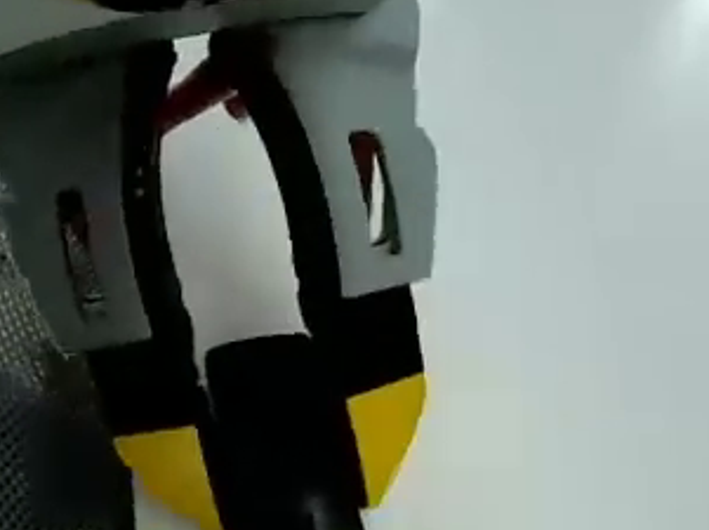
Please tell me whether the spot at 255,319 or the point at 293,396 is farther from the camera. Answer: spot at 255,319
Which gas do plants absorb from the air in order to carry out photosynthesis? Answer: Plants absorb carbon dioxide from the air for photosynthesis.
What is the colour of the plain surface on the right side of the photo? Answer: White or pale grey
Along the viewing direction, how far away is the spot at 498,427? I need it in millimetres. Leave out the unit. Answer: 161
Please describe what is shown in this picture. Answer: A gripper with grey and black fingers is positioned around a dark object above a plain, pale surface, with a mesh-like texture visible at the left edge.
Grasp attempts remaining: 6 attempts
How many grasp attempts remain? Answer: There are 6 attempts remaining.
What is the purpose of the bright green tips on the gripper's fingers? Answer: The tips are yellow, not green.
